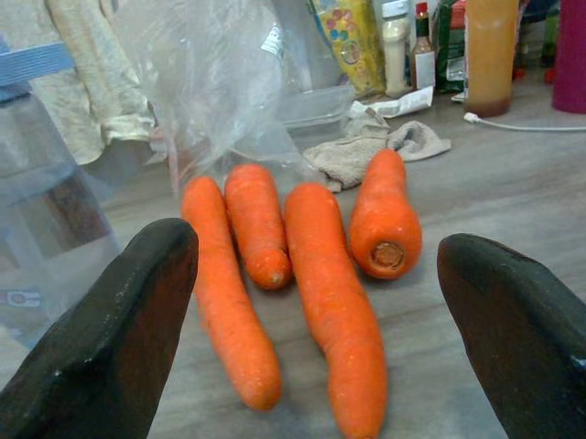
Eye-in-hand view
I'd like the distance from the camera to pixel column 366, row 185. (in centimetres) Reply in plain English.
Pixel column 366, row 185 has a depth from the camera of 26.7 cm.

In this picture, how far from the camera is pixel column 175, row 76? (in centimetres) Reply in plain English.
The camera sees pixel column 175, row 76 at a depth of 27.3 cm.

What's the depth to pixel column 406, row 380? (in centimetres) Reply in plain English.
Along the camera's viewing axis, pixel column 406, row 380 is 16.4 cm out.

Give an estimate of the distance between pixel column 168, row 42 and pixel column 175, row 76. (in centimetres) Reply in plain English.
Taking depth into account, pixel column 168, row 42 and pixel column 175, row 76 are 2.3 cm apart.

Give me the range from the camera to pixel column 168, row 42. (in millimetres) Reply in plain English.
The camera is separated from pixel column 168, row 42 by 259 mm.

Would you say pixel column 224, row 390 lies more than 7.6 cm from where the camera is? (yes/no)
Yes

